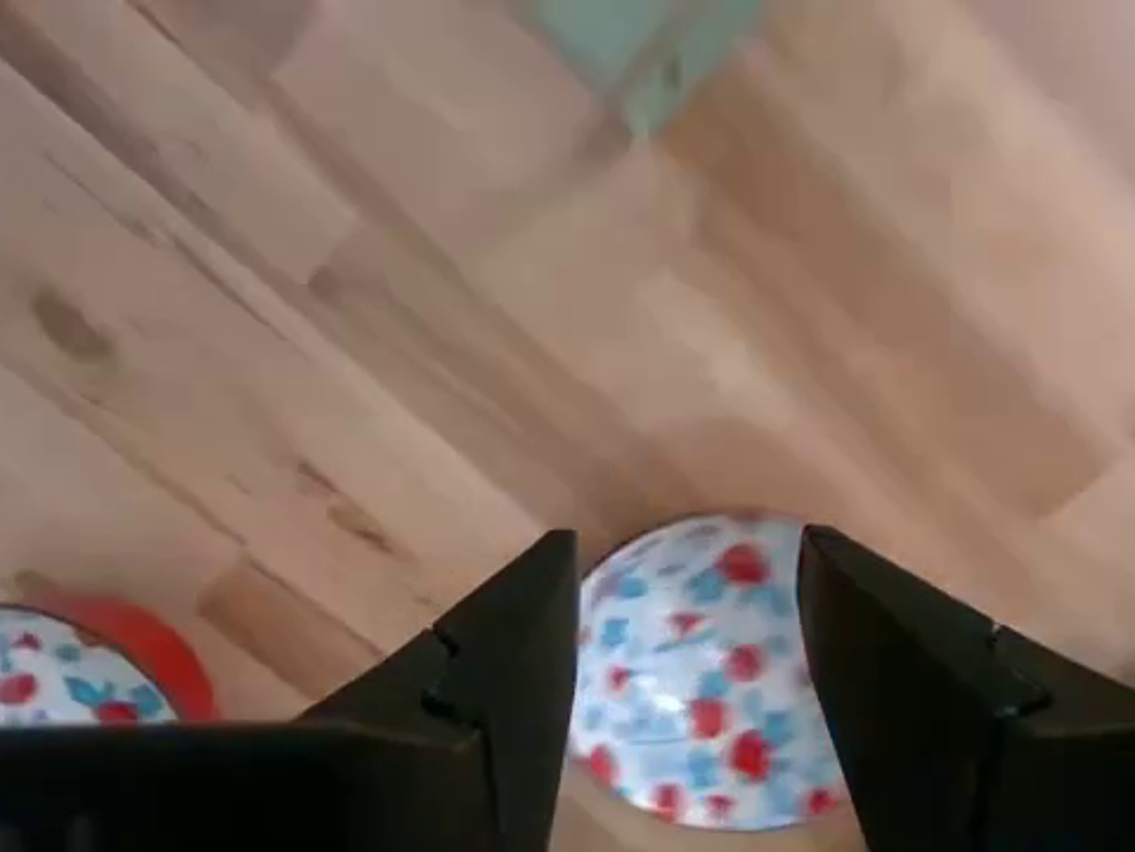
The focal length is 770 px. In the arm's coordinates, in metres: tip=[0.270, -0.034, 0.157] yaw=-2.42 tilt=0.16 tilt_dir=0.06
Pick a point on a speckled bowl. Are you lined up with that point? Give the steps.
Speckled bowl: pixel (696, 652)
Where the gripper would land: (713, 355)
Error right in the image ≈ -0.003 m
Error up in the image ≈ -0.112 m
Image right, in the arm's axes = (cos(yaw), sin(yaw)) = (cos(-2.42), sin(-2.42)) = (-0.751, -0.661)
Image up, in the arm's axes = (-sin(yaw), cos(yaw)) = (0.661, -0.751)
Move = error right × image right + error up × image up = -0.003 × (-0.751, -0.661) + (-0.112) × (0.661, -0.751) = (-0.072, 0.086) m
Goal = tip + move = (0.270, -0.034) + (-0.072, 0.086) = (0.198, 0.052) m
Distance to move = √((-0.072)² + 0.086²) = 0.112 m
Lined up (within 0.02 m)? 0.112 ≥ 0.02, so no
